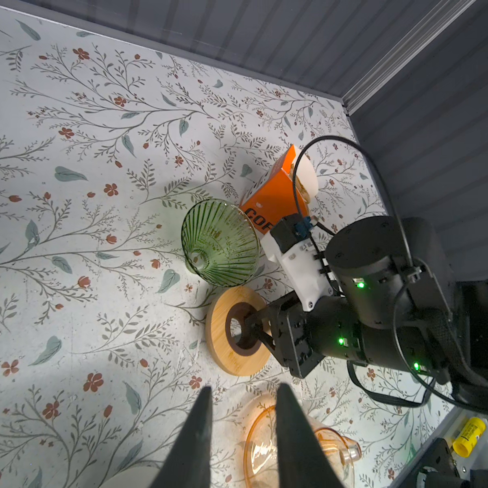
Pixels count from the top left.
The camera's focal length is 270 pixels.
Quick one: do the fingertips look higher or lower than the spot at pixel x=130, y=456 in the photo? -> higher
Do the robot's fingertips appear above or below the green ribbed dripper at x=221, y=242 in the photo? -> below
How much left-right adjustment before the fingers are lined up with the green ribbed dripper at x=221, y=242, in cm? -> left by 2.6
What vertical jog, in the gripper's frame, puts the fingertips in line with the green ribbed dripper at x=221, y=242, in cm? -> down by 6.8
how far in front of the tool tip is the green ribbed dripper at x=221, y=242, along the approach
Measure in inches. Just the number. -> 10.0
